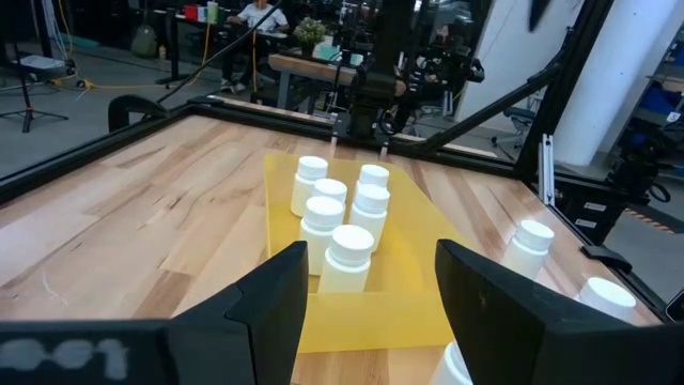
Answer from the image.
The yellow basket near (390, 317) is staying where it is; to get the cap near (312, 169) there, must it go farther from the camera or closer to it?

closer

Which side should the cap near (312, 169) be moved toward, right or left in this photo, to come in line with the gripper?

right

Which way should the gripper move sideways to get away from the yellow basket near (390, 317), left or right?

left

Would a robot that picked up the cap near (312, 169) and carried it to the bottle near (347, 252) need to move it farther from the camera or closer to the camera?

closer

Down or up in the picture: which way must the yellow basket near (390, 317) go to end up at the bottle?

up

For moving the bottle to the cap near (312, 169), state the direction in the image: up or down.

up

